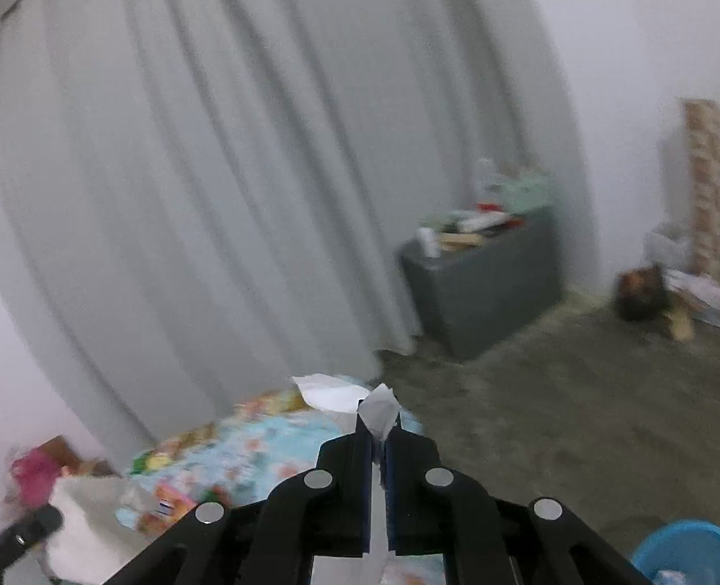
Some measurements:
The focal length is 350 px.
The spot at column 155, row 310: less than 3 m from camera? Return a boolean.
True
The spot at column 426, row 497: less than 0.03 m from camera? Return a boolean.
False
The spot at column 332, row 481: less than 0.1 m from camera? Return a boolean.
True
